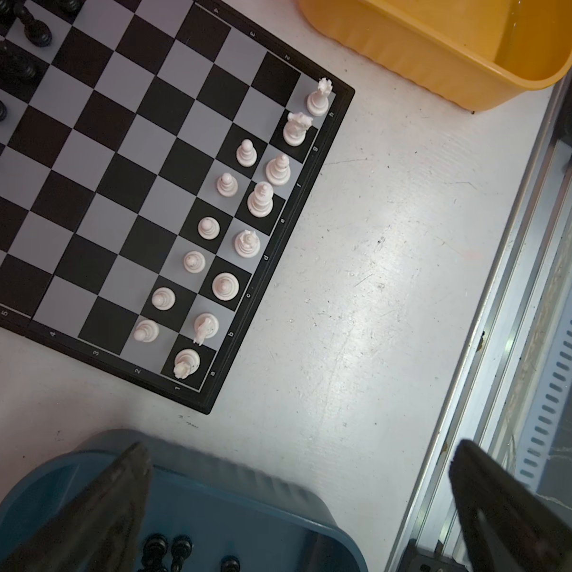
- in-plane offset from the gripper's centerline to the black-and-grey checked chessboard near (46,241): left by 18 centimeters; up by 1 centimeter
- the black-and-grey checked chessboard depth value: 23 centimeters
